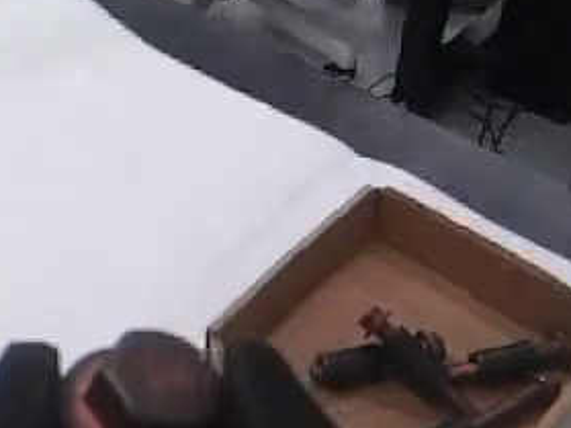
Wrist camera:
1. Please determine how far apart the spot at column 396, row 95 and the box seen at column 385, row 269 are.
approx 1.16 meters
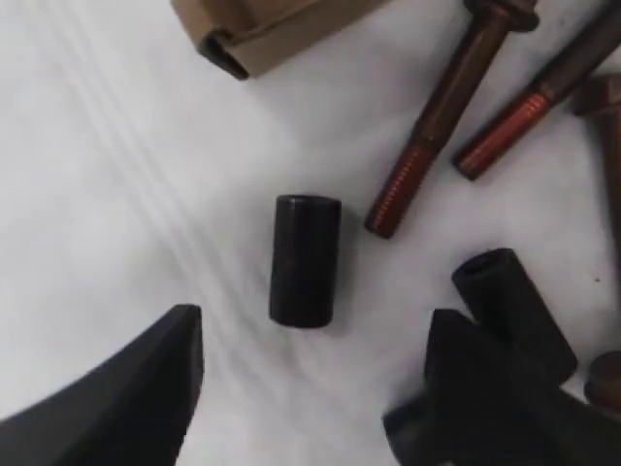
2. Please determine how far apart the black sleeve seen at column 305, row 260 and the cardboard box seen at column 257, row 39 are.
approx 0.06 meters
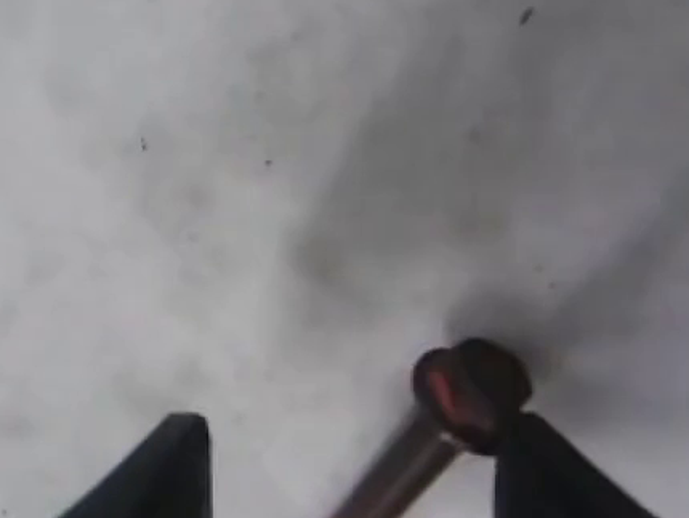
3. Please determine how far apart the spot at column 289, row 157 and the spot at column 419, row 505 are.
approx 0.07 meters
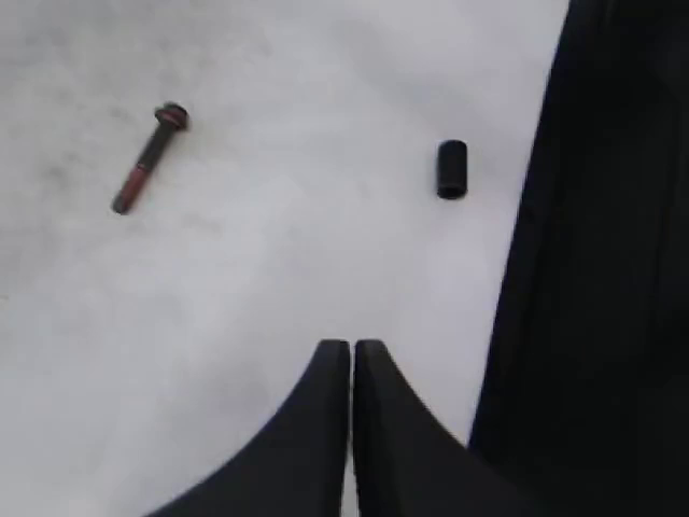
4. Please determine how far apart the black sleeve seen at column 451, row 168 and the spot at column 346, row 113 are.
approx 0.08 meters
